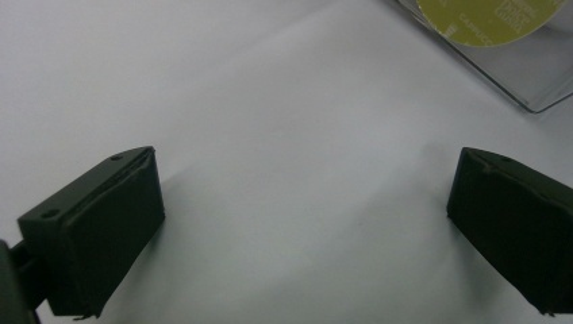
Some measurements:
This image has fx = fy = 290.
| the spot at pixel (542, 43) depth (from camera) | 12.4 cm |
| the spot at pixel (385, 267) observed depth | 9.0 cm |
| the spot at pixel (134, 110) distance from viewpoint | 11.1 cm |
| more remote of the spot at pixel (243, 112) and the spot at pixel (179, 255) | The spot at pixel (243, 112) |
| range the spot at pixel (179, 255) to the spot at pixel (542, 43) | 16.6 cm |
